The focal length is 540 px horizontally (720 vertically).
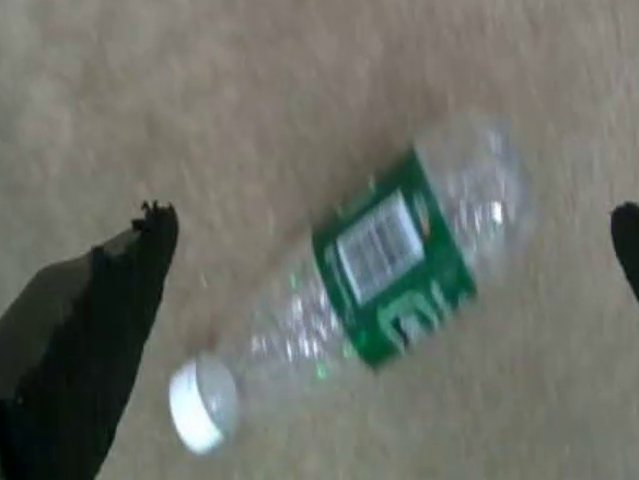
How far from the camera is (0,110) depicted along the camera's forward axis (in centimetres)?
27.8

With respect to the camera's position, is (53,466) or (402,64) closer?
(53,466)

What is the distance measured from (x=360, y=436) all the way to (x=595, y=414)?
0.401ft

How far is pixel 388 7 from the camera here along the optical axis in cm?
26.3

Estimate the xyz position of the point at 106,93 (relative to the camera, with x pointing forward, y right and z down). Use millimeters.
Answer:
(274, -106, -55)

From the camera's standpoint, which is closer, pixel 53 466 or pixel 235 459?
pixel 53 466

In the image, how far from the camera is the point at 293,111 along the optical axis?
0.269 m

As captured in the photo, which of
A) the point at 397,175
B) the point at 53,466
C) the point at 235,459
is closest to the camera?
the point at 53,466

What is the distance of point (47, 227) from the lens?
28.0cm

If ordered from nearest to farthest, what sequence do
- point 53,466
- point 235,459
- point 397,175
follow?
point 53,466, point 397,175, point 235,459

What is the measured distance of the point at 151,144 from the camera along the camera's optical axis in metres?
0.274

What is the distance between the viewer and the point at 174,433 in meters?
0.282

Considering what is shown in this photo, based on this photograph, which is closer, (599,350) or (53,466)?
(53,466)

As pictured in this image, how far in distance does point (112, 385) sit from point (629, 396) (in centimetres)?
26.1

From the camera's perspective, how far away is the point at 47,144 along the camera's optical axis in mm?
278

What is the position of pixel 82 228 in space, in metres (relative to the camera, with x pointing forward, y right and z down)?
(0.278, -0.119, -0.005)

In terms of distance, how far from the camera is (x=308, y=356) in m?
0.248

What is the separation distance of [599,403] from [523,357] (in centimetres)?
4.4

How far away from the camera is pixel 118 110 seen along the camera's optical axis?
0.274 m

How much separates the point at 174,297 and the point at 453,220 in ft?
0.471

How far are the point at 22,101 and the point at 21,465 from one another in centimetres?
24.0

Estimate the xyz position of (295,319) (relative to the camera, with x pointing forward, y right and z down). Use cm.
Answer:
(24.9, -1.0, 2.7)

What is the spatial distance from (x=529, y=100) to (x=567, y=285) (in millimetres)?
74
